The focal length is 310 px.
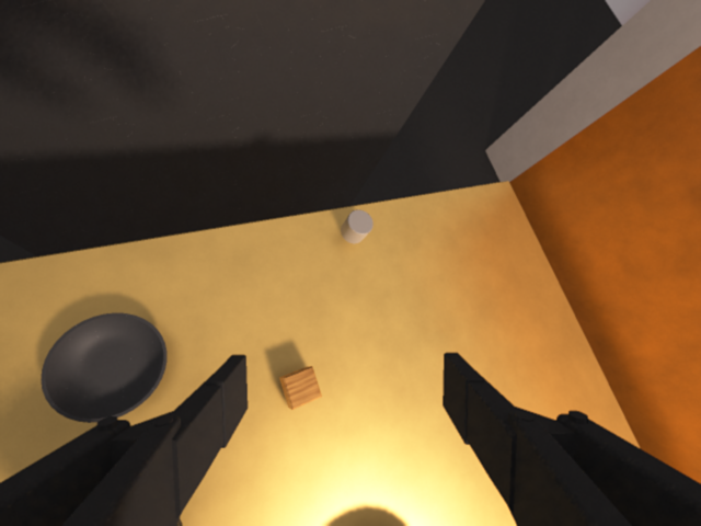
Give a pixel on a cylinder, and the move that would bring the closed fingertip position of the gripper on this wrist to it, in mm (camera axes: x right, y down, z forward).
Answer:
(356, 226), offset (10, -100, 264)

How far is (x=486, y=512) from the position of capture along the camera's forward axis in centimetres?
37.4

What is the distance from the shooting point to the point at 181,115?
0.580m

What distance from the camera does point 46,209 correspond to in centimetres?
70.0

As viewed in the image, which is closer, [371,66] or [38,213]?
[371,66]

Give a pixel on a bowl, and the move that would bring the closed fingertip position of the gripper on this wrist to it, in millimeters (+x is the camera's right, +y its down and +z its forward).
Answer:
[103,367], offset (-233, 47, 158)

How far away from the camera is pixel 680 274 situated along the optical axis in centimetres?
42.5

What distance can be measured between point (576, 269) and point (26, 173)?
3.355ft

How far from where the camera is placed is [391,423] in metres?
0.371

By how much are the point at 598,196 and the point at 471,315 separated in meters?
0.282

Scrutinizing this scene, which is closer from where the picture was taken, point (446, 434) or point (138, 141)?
point (446, 434)

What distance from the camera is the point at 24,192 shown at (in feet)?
2.071

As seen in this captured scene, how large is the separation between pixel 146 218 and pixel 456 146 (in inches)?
67.84

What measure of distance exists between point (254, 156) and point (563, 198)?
65.6cm

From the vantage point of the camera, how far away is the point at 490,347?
1.475ft

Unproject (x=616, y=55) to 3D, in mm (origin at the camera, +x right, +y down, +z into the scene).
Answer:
(1122, -877, 1320)

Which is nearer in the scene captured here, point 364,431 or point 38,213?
point 364,431

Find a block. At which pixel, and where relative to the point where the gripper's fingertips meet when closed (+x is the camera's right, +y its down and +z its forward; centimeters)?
(300, 387), offset (-4.9, 7.5, 18.2)

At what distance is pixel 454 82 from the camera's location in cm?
212.6

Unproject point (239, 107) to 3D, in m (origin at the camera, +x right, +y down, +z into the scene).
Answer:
(-0.216, -0.301, 0.606)
